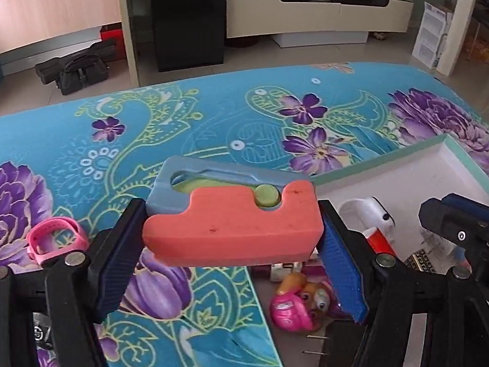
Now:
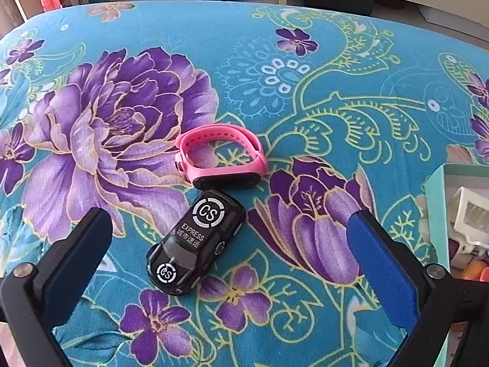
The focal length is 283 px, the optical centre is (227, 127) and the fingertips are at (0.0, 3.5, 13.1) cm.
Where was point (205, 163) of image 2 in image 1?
[49, 250]
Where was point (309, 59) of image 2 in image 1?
[117, 143]
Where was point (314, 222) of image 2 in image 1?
[135, 276]
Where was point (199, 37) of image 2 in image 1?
[36, 145]
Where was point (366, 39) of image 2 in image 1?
[170, 106]
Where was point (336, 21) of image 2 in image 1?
[143, 98]
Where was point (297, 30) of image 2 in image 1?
[109, 118]
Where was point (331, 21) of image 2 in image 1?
[139, 100]
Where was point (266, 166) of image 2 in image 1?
[87, 242]
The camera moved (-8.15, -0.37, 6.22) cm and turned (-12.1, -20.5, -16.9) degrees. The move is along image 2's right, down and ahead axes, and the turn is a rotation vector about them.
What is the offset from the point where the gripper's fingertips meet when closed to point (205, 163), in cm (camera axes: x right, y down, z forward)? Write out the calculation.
Match in image 1: (49, 250)
Lens distortion: too large to triangulate
Depth by eye ≈ 20.5 cm
Right of the camera = (x − centre x) × depth / focal length = (205 − 227) × 20.5 / 283 = -1.6 cm
Down from the camera = (y − centre y) × depth / focal length = (163 − 127) × 20.5 / 283 = 2.6 cm
From the fingertips = (right, down, depth) − fingertips = (-1.6, 2.6, 20.5) − (0.0, 3.5, 13.1) = (-1.6, -0.9, 7.4) cm
Is that point where the fingertips would close? no
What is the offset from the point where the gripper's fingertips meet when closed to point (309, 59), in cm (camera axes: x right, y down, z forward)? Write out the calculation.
Match in image 1: (117, 143)
Lens distortion: too large to triangulate
Depth by eye ≈ 26.1 cm
Right of the camera ≈ 7.9 cm
Down from the camera ≈ -6.5 cm
From the fingertips = (right, down, depth) − fingertips = (7.9, -6.5, 26.1) − (0.0, 3.5, 13.1) = (7.9, -10.0, 13.0) cm
Is that point where the fingertips would close? no
